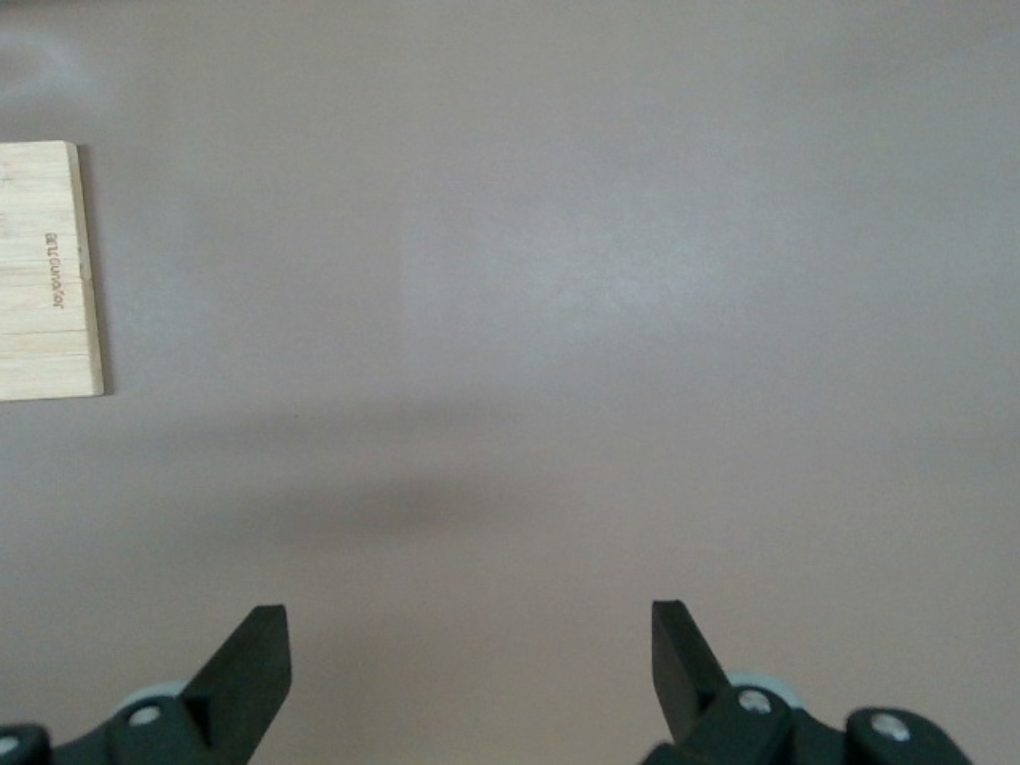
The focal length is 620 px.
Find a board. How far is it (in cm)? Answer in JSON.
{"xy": [48, 303], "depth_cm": 56.9}
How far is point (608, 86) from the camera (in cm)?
56.9
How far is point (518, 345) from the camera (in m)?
0.592
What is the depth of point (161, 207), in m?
0.578
